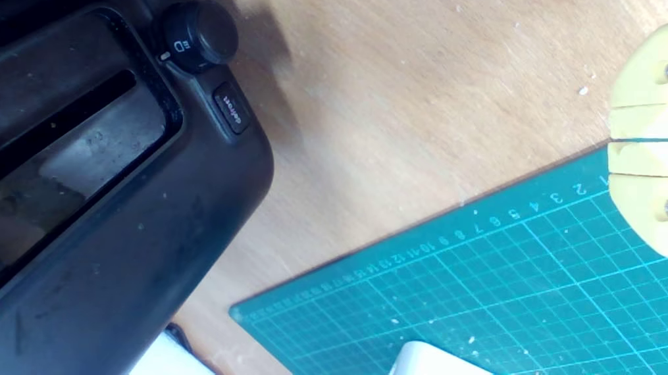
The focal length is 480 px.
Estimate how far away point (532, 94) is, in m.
0.281
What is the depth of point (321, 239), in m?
0.420
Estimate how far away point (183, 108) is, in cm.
27.1
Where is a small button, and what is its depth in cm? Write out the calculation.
Pixel: (228, 99)
Opposite edges: (220, 86), (245, 128)
Apparent size = √((245 - 220)² + (128 - 86)²) = 49 px
Physical size ≈ 3.1 cm
Distance = focal length × physical size / apparent size = 480 × 3.1 / 49 = 30.4 cm
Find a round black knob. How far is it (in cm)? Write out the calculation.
Pixel: (199, 24)
Opposite edges: (166, 42), (236, 28)
Apparent size = √((236 - 166)² + (42 - 28)²) = 71 px
Physical size ≈ 3.9 cm
Distance = focal length × physical size / apparent size = 480 × 3.9 / 71 = 26.4 cm
